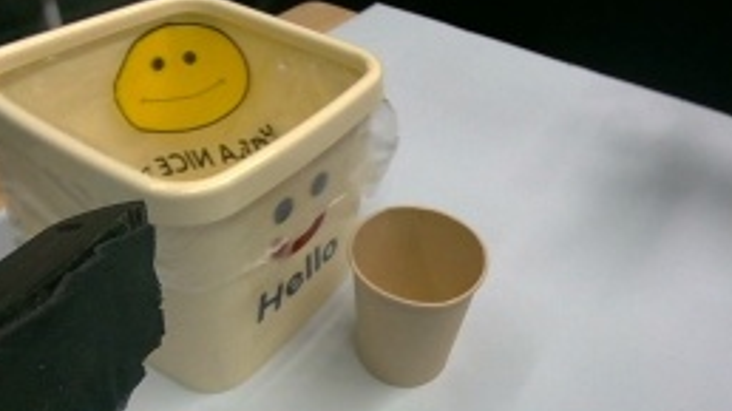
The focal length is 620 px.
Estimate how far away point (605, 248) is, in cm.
45.7
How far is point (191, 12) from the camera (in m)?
0.380
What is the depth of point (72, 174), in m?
0.257
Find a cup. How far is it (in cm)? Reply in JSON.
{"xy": [418, 253], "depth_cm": 36.2}
